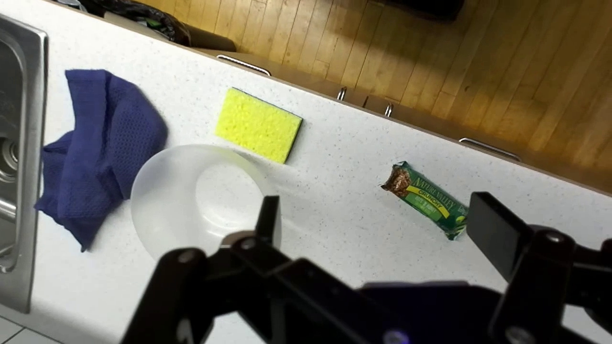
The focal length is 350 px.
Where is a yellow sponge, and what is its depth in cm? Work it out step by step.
Location: (258, 126)
Opposite edges: (220, 109), (294, 142)
Apparent size = √((294 - 220)² + (142 - 109)²) = 81 px
Real size ≈ 11.3 cm
Distance from the camera = focal length × real size / apparent size = 350 × 11.3 / 81 = 48.8 cm
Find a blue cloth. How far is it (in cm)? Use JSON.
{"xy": [103, 148], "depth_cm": 51.2}
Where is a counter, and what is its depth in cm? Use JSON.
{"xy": [325, 215], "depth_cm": 52.3}
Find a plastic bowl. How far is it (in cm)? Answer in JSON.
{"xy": [165, 205], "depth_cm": 52.6}
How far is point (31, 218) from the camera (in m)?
0.625
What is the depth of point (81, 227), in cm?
57.2
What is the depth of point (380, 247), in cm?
52.1
